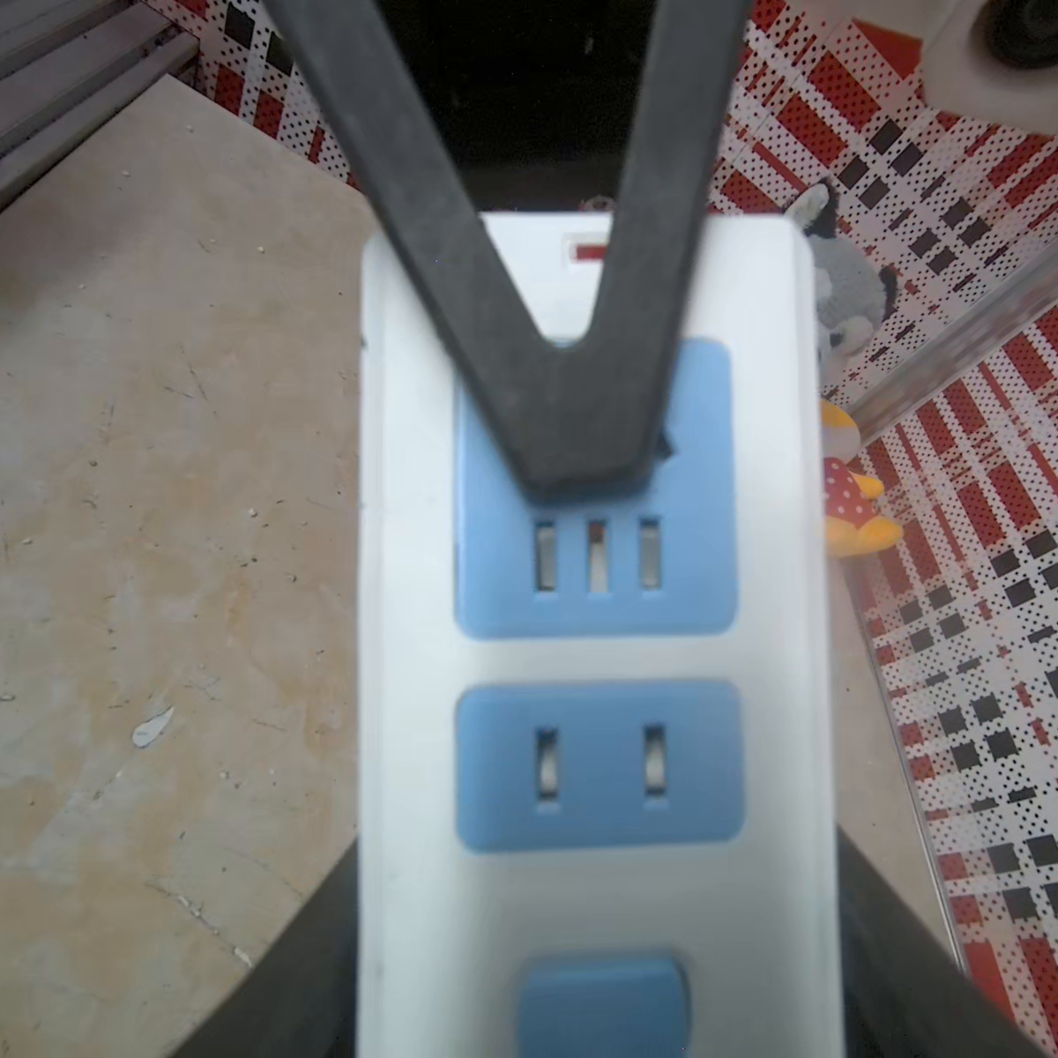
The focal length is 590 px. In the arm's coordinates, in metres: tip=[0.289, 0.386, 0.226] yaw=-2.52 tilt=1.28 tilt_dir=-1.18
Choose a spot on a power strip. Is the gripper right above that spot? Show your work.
Power strip: at (600, 905)
Going straight down, the gripper lands at: (596, 858)
Error right in the image: about -0.017 m
Error up in the image: about -0.012 m
Image right, in the arm's axes = (cos(yaw), sin(yaw)) = (cos(-2.52), sin(-2.52)) = (-0.813, -0.582)
Image up, in the arm's axes = (-sin(yaw), cos(yaw)) = (0.582, -0.813)
Move = error right * image right + error up * image up = -0.017 * (-0.813, -0.582) + (-0.012) * (0.582, -0.813) = (0.007, 0.020) m
New position = tip + move = (0.289, 0.386) + (0.007, 0.020) = (0.296, 0.406) m
Length of the move = sqrt(0.007^2 + 0.020^2) = 0.021 m
Lined up (within 0.02 m)? 0.021 >= 0.02, so no
